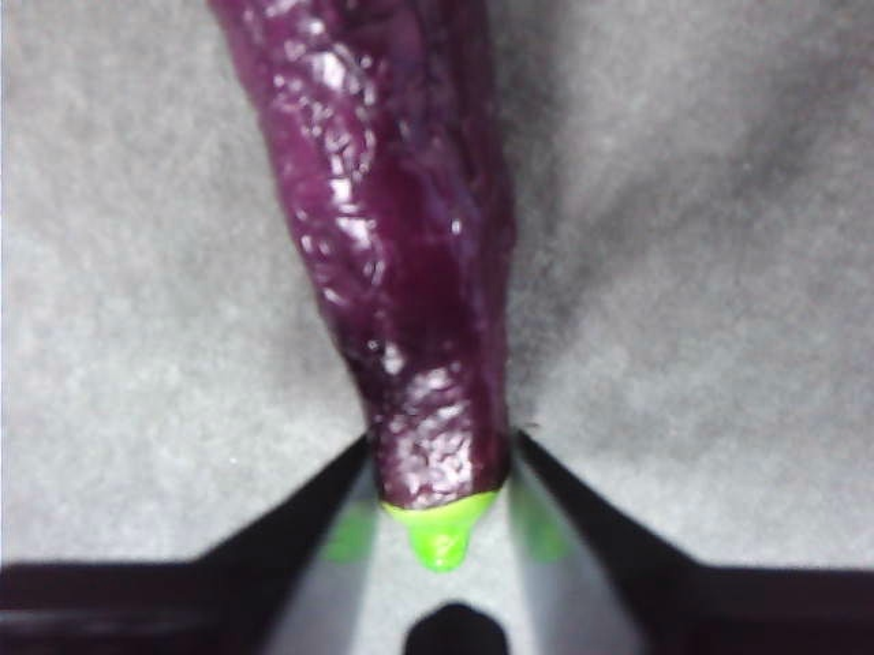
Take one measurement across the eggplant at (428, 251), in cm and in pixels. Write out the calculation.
Real span: about 3.5 cm
Endpoints: (316, 290), (514, 222)
Span in the image = sqrt((514 - 316)^2 + (290 - 222)^2) = 209 px
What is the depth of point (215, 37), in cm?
11.4
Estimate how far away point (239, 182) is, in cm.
12.3
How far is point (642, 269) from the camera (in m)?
0.120
